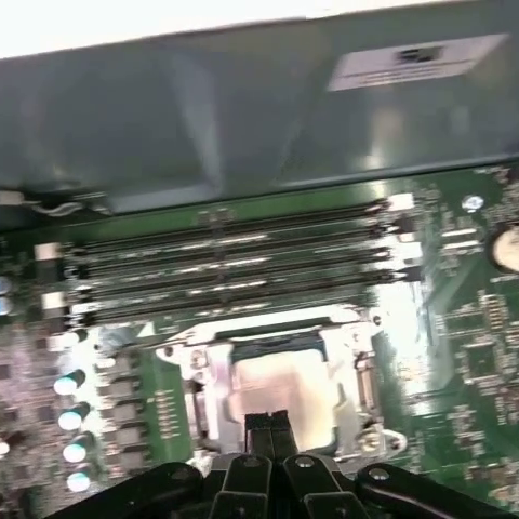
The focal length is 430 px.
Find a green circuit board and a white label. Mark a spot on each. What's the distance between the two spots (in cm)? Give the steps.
Green circuit board: pixel (475, 330), depth ~ 19.5 cm
White label: pixel (434, 60), depth ~ 8.4 cm
Difference across the image ~ 9.8 cm
Depth difference = 19.5 - 8.4 = 11.1 cm
Straight-line distance = sqrt(difference across the image**2 + depth difference**2) = sqrt(9.8**2 + 11.1**2) = 14.8 cm
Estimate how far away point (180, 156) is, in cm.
13.0
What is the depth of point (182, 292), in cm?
19.1
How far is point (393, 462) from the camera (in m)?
0.192
